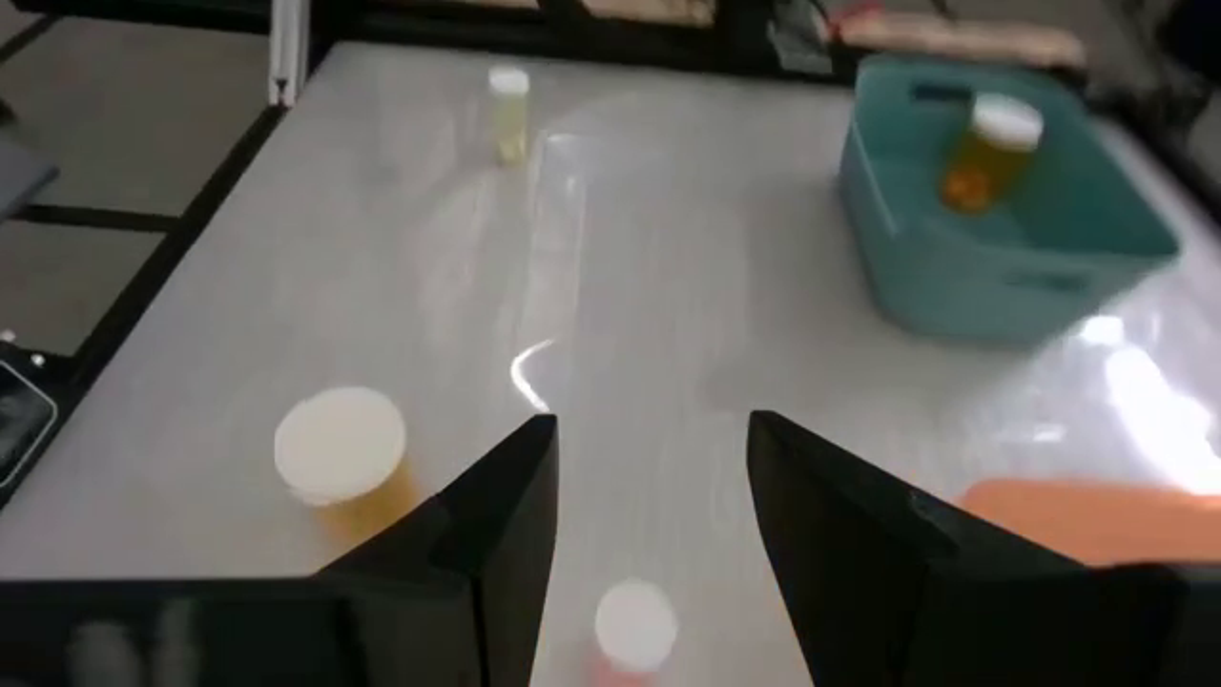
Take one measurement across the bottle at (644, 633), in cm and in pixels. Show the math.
Real span ≈ 2.5 cm
Edge pixels: (595, 632), (675, 635)
Span in pixels = √((675 - 595)² + (635 - 632)²) = 80 px
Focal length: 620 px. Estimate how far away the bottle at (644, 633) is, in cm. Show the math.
Distance = focal length × real span / span in pixels = 620 × 2.5 / 80 = 19.4 cm
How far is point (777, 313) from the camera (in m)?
0.371
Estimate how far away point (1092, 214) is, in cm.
37.2
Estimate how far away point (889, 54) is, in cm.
58.8
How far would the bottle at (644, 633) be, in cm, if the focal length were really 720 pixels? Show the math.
Distance = focal length × real span / span in pixels = 720 × 2.5 / 80 = 22.5 cm
